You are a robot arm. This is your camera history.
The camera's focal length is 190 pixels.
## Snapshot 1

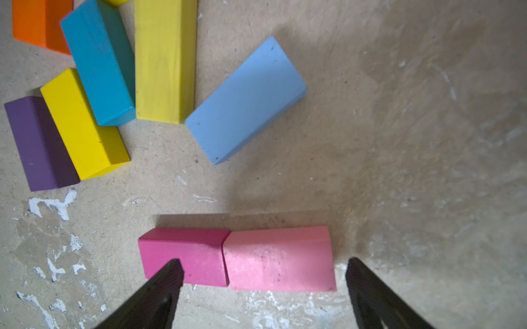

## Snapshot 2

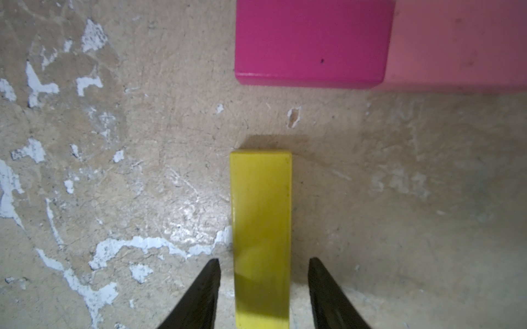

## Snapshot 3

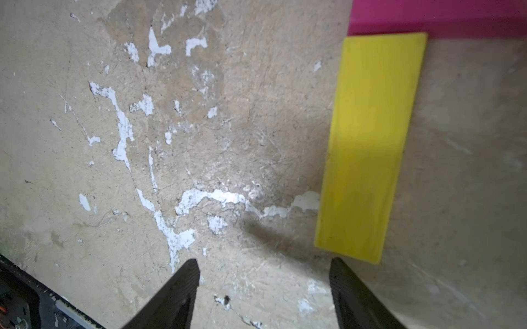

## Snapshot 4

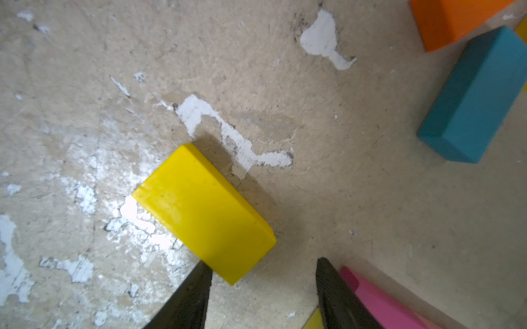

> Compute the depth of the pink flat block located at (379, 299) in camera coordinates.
0.102 meters
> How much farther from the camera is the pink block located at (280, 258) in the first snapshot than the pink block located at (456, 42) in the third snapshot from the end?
0.031 meters
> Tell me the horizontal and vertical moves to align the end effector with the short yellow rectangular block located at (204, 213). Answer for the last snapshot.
left by 0.026 meters, then up by 0.032 meters
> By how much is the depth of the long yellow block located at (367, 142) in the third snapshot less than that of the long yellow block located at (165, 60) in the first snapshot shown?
0.021 meters
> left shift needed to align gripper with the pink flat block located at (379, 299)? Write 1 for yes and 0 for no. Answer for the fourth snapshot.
0
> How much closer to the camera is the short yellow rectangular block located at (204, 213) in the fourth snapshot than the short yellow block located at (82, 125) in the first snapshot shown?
0.033 meters
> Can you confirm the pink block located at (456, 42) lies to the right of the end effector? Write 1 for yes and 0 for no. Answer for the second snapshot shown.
1
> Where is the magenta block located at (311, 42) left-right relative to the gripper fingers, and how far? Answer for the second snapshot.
right by 0.019 meters
